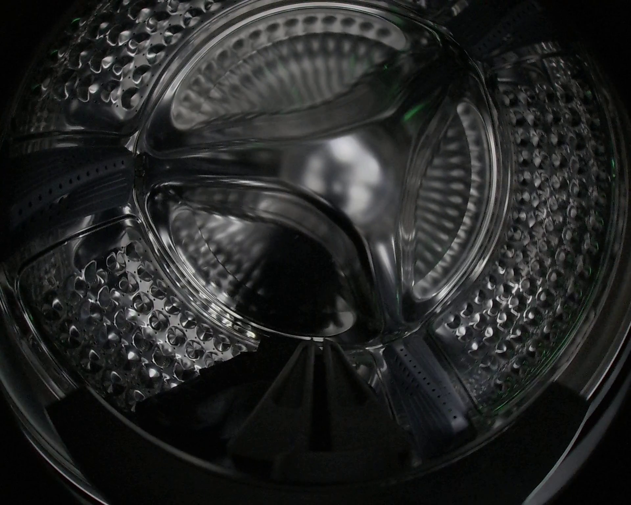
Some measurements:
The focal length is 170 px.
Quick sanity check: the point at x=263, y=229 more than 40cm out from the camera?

No.

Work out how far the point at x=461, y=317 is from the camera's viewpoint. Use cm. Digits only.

20

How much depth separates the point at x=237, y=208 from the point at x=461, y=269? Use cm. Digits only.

3

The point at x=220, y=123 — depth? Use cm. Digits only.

14

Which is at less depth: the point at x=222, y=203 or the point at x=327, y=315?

point at x=222, y=203

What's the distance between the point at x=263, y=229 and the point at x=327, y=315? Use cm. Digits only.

15

